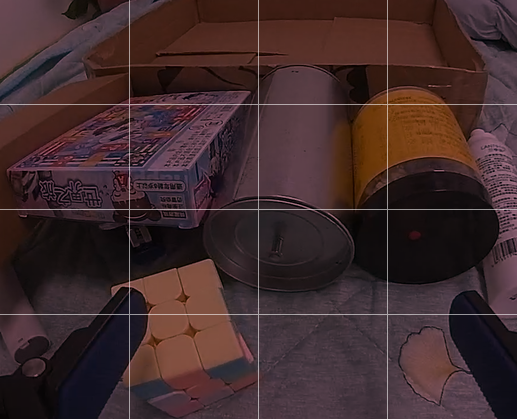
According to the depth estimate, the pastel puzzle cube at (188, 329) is 147 millimetres from the camera.
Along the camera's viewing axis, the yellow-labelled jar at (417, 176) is 160 millimetres out.
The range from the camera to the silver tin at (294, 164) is 179 millimetres.
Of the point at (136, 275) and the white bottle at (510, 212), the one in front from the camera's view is the white bottle at (510, 212).
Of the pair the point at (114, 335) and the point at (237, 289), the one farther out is the point at (237, 289).
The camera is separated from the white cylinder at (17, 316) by 201 millimetres.
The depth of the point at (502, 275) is 173 millimetres.
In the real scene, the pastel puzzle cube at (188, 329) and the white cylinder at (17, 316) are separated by 149 millimetres, point to point.
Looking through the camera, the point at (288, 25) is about 524 millimetres away.
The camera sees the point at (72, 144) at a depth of 208 millimetres.
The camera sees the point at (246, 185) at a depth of 175 millimetres.
